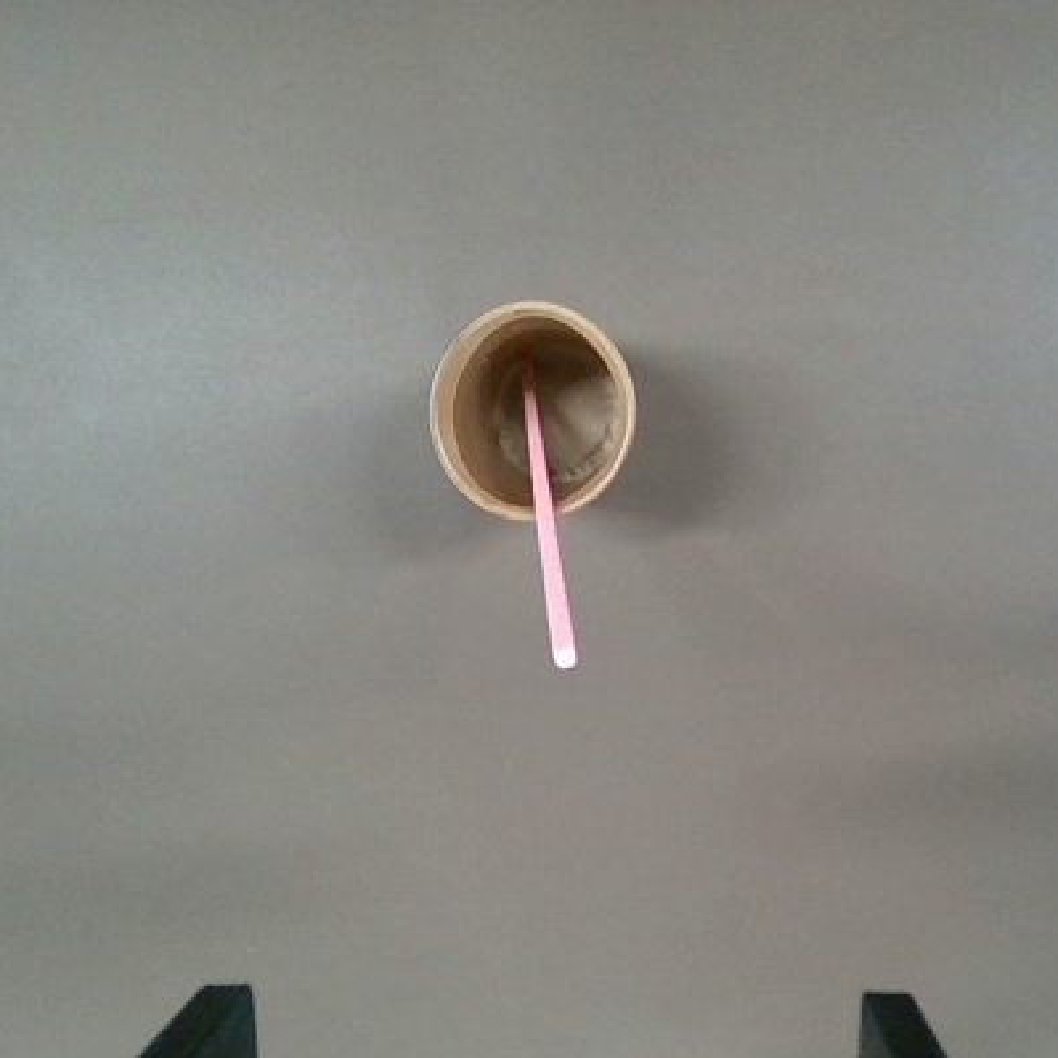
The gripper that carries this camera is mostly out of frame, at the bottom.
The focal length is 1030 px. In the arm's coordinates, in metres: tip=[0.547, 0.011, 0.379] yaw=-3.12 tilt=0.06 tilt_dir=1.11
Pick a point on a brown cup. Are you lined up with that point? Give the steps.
Brown cup: pixel (584, 385)
Where the gripper would land: (627, 632)
Offset right in the image: about -0.018 m
Offset up in the image: about 0.125 m
Image right, in the arm's axes = (cos(yaw), sin(yaw)) = (cos(-3.12), sin(-3.12)) = (-1.000, -0.022)
Image up, in the arm's axes = (-sin(yaw), cos(yaw)) = (0.022, -1.000)
Move = offset right * image right + offset up * image up = -0.018 * (-1.000, -0.022) + 0.125 * (0.022, -1.000) = (0.021, -0.125) m
Goal = tip + move = (0.547, 0.011) + (0.021, -0.125) = (0.568, -0.114) m
Distance to move = sqrt(0.021^2 + (-0.125)^2) = 0.127 m
Lined up (within 0.02 m)? 0.127 >= 0.02, so no
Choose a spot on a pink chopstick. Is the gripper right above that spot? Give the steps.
Pink chopstick: pixel (531, 409)
Where the gripper would land: (627, 632)
Offset right in the image: about -0.040 m
Offset up in the image: about 0.112 m
Image right, in the arm's axes = (cos(yaw), sin(yaw)) = (cos(-3.12), sin(-3.12)) = (-1.000, -0.022)
Image up, in the arm's axes = (-sin(yaw), cos(yaw)) = (0.022, -1.000)
Move = offset right * image right + offset up * image up = -0.040 * (-1.000, -0.022) + 0.112 * (0.022, -1.000) = (0.042, -0.111) m
Goal = tip + move = (0.547, 0.011) + (0.042, -0.111) = (0.589, -0.100) m
Distance to move = sqrt(0.042^2 + (-0.111)^2) = 0.119 m
Lined up (within 0.02 m)? 0.119 >= 0.02, so no
